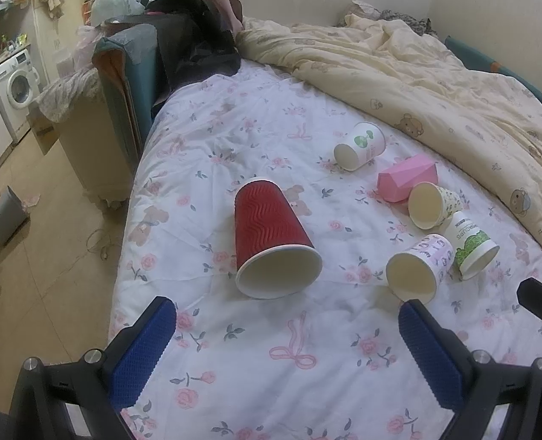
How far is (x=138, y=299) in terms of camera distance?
0.796ft

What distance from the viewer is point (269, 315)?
259 millimetres

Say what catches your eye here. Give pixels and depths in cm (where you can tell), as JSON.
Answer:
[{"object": "floral bed sheet", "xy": [285, 378], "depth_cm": 21.3}, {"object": "red ribbed cup", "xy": [270, 235], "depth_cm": 23.3}, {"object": "washing machine", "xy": [16, 84]}]

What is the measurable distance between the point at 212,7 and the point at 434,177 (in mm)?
1051

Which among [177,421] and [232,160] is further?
[232,160]

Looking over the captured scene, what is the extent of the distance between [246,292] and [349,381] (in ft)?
0.448

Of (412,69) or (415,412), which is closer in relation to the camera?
(415,412)

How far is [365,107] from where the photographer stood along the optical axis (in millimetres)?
539

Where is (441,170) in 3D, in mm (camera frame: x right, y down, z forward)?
(323, -96, 420)

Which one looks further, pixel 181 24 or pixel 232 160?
pixel 181 24

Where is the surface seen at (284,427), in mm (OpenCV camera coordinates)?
(9, 184, 180)

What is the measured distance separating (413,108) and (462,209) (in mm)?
245

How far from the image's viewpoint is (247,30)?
2.548ft

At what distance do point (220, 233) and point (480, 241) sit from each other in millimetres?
340

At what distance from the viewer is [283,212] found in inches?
10.21

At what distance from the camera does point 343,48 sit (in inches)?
26.25

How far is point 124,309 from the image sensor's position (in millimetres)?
234

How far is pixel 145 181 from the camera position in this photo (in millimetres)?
366
